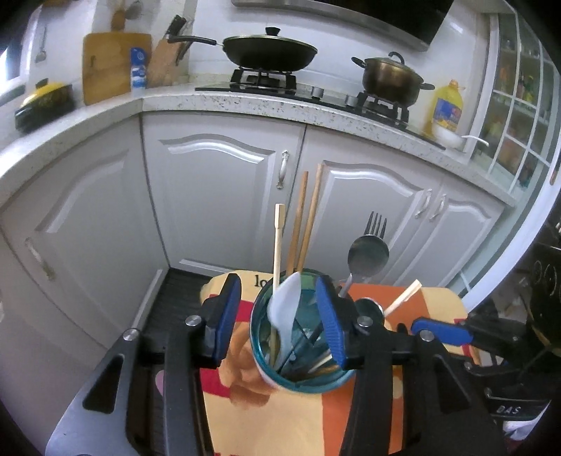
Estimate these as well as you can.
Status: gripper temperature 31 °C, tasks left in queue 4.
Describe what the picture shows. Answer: A gripper with dark fingers and blue tips is held over a teal container of utensils, with white cabinets and a stove holding cookware behind it.
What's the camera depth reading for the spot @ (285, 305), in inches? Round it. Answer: 8
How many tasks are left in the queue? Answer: There are 4 tasks left in the queue.
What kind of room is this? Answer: A kitchen.
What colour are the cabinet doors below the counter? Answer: The cabinet doors are white.
